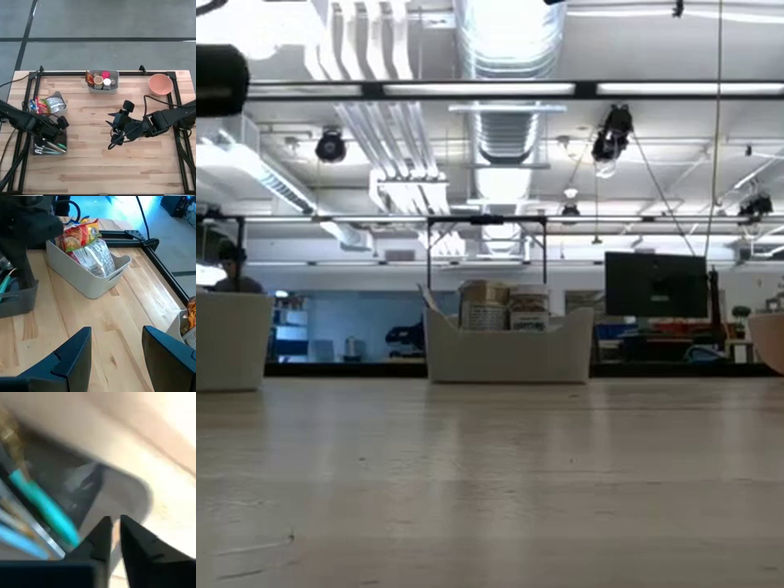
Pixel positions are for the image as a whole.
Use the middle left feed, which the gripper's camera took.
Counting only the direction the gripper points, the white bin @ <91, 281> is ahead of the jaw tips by 33.3 centimeters.
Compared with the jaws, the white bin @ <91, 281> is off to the left.
